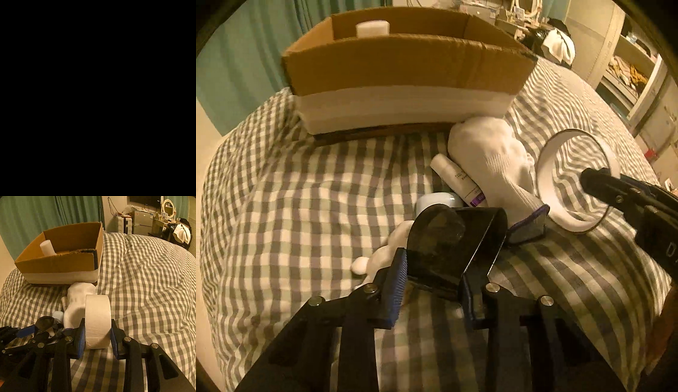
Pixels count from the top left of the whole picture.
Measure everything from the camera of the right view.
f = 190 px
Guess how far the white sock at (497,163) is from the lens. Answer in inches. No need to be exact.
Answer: 6 inches
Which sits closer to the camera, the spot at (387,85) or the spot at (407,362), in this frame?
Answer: the spot at (407,362)
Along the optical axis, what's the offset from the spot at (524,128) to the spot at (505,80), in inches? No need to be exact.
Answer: -4 inches
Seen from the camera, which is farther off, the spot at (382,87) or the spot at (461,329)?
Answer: the spot at (382,87)
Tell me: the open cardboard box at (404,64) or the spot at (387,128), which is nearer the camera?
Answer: the open cardboard box at (404,64)
